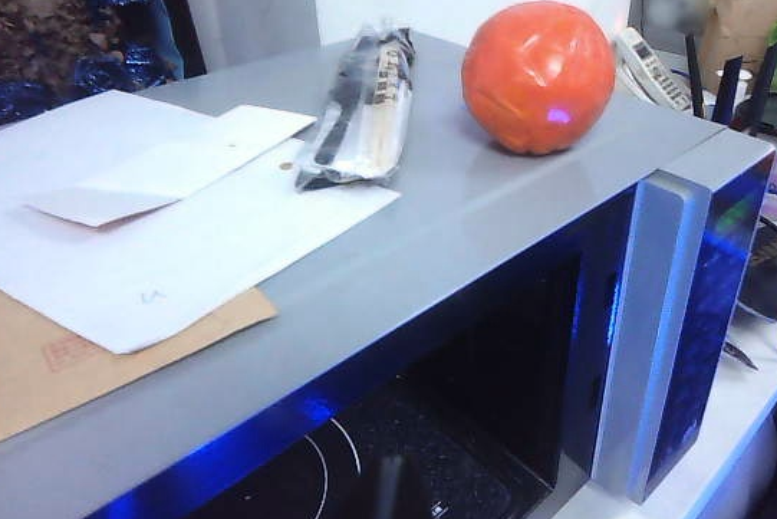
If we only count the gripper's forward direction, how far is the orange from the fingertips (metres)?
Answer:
Measured along the approach axis, the fingertips are short of the orange by 0.223 metres.
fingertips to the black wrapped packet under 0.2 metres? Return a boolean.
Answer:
False
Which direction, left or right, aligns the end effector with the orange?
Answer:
For alignment with the orange, the direction of travel is right.
